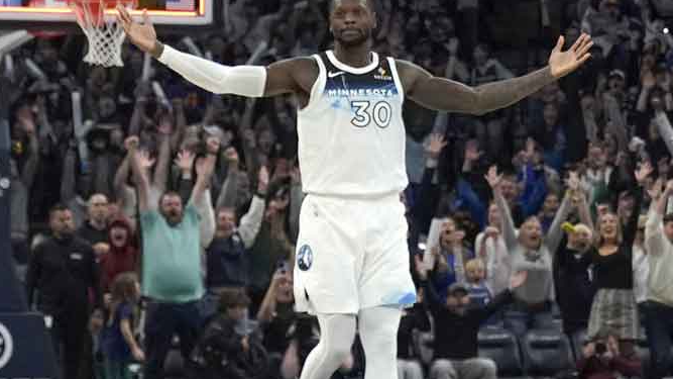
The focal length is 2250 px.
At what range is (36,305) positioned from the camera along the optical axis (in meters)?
19.3

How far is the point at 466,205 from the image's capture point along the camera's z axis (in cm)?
2251

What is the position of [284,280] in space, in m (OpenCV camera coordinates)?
(-0.45, 0.79, 19.54)

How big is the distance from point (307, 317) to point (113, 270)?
174 centimetres

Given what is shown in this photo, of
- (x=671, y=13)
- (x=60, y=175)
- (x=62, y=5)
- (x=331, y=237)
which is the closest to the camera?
(x=331, y=237)

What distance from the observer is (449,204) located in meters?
22.6

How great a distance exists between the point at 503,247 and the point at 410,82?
10.3 metres

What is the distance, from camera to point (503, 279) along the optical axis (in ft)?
67.0

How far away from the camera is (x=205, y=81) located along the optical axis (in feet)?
33.5

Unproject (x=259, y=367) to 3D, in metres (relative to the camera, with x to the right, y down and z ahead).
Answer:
(-0.65, 1.50, 19.08)

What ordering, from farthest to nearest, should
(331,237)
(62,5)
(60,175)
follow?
(60,175) → (62,5) → (331,237)

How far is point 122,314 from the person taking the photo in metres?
18.8

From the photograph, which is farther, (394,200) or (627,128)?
(627,128)

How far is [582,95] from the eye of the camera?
83.2 feet

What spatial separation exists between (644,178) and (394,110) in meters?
10.8

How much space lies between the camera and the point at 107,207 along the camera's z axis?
785 inches

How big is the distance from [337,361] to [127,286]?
8.80 metres

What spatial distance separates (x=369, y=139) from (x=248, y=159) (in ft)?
41.0

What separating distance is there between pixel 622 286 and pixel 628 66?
22.6ft

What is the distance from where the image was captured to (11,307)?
58.9ft

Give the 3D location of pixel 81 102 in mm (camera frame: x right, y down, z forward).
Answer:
(-2609, -888, 23190)

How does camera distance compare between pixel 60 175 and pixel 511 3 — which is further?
pixel 511 3

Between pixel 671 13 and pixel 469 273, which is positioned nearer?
pixel 469 273
